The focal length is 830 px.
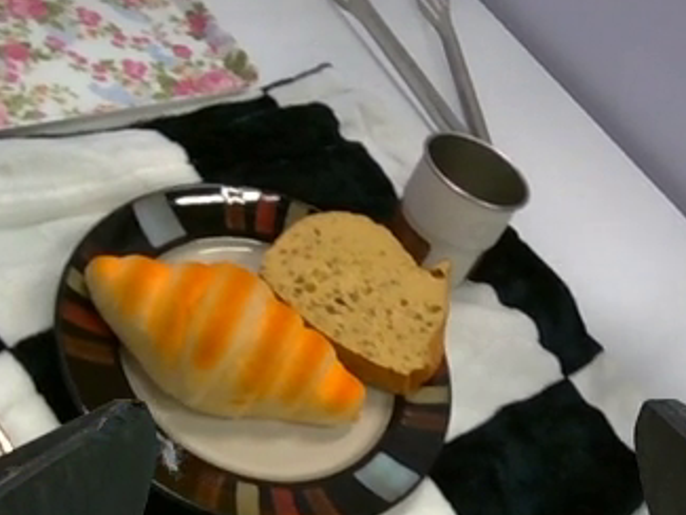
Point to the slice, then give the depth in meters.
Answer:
[355, 292], 0.483 meters

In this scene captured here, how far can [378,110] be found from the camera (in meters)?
0.67

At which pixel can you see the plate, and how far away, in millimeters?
(271, 488), 403 millimeters

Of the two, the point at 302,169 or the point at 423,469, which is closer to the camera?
the point at 423,469

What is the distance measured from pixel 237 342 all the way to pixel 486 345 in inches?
8.07

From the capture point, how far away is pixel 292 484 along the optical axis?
412 millimetres

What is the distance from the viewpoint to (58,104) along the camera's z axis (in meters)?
0.54

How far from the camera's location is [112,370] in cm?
41.1

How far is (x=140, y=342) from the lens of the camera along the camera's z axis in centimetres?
40.8

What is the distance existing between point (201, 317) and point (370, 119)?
11.87 inches

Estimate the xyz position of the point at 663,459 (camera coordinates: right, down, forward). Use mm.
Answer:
(54, 34, 132)

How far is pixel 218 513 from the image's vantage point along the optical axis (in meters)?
0.37

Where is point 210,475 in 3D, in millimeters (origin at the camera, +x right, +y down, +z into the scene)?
(-63, 104, 394)

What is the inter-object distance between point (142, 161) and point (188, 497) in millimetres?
215

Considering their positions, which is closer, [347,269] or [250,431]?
[250,431]

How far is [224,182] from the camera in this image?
52.7 centimetres

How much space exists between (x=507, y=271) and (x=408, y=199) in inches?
4.05

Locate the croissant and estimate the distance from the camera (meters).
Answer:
(224, 336), 0.402 meters

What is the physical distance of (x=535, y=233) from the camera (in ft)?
2.23

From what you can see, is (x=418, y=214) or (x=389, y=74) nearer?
(x=418, y=214)
